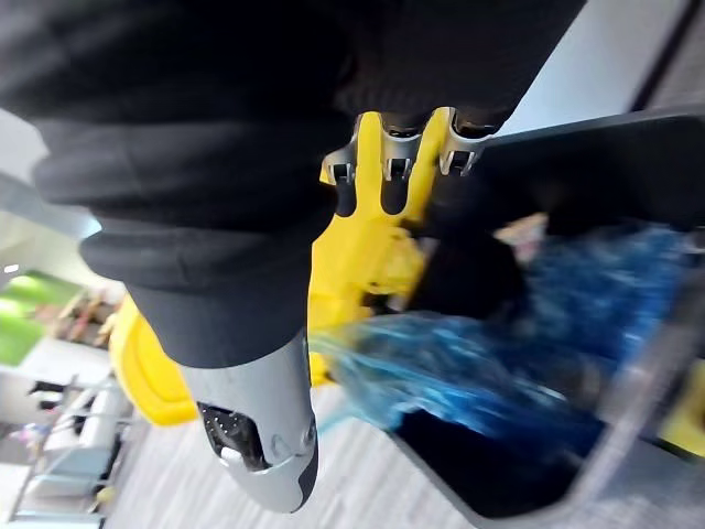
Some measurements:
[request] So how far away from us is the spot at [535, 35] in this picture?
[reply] 6.9 cm.
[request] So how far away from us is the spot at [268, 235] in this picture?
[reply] 5.4 cm.
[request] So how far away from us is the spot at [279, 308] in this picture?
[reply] 6.1 cm.
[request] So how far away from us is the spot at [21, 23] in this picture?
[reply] 3.7 cm.
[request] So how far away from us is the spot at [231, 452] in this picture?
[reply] 7.1 cm.
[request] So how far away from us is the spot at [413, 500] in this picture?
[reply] 66.1 cm.
